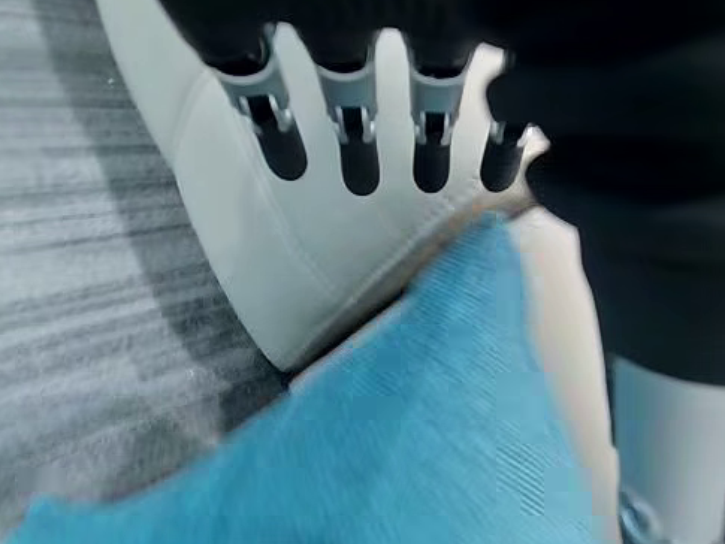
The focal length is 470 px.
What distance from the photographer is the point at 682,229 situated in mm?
52

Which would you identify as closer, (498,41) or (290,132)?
(498,41)

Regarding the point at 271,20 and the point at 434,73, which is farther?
the point at 434,73

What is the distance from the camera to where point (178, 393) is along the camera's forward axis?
1.604 ft

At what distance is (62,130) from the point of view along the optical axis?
1.975 ft

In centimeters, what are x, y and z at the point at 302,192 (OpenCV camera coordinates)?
(-4.5, -6.0, 37.6)

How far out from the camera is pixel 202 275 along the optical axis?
1.923 ft

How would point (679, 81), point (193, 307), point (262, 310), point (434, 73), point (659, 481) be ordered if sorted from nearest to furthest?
point (679, 81)
point (659, 481)
point (434, 73)
point (262, 310)
point (193, 307)

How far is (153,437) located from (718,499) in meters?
0.475

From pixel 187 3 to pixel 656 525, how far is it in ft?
0.415

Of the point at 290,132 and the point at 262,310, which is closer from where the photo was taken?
the point at 290,132

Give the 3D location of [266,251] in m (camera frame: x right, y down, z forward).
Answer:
(-0.082, -0.016, 0.425)

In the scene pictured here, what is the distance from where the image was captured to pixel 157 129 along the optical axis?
0.568 m

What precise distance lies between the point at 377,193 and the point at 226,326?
0.317m

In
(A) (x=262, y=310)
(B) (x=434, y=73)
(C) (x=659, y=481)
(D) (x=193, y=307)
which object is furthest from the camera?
(D) (x=193, y=307)

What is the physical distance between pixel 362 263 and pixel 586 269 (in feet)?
0.889

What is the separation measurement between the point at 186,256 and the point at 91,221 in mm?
97

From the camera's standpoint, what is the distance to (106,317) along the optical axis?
0.499 metres

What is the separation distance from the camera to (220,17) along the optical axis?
84 millimetres

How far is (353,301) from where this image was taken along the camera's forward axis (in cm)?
35.7

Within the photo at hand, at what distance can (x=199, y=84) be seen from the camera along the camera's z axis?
0.473m

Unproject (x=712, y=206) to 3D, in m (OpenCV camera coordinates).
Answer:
(0.039, -0.007, 0.050)
